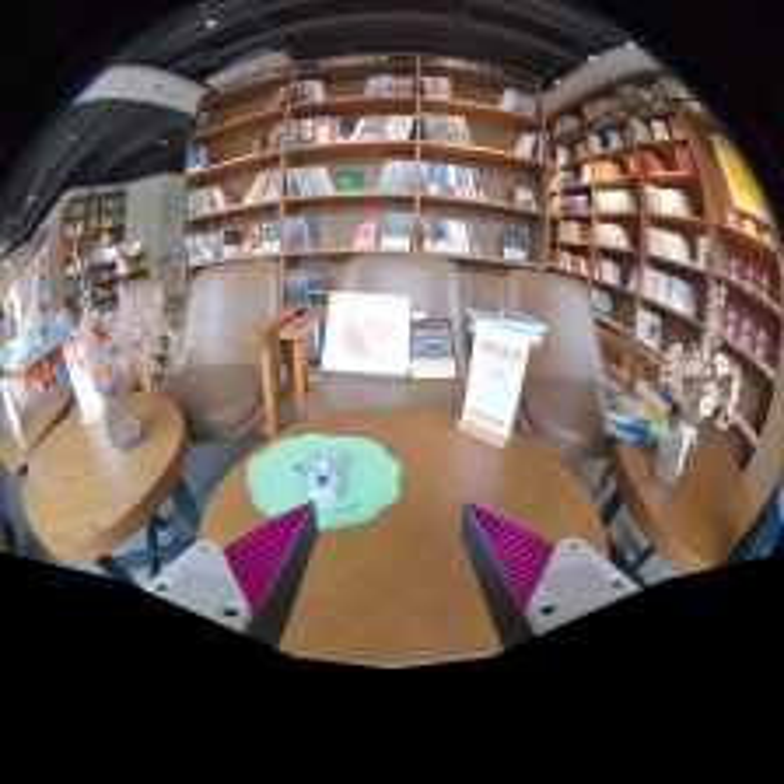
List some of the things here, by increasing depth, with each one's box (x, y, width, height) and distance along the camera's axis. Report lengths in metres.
- round wooden side table: [200, 406, 409, 259], 0.304 m
- green mouse pad: [245, 434, 157, 94], 0.453 m
- computer mouse: [304, 452, 39, 52], 0.456 m
- white sign with wooden base: [458, 322, 70, 126], 0.519 m
- brown leather chair: [150, 259, 148, 182], 0.939 m
- brown leather chair: [508, 270, 104, 192], 1.009 m
- framed picture: [322, 290, 88, 88], 1.072 m
- brown leather chair: [280, 256, 189, 164], 1.107 m
- green book: [336, 172, 24, 20], 1.725 m

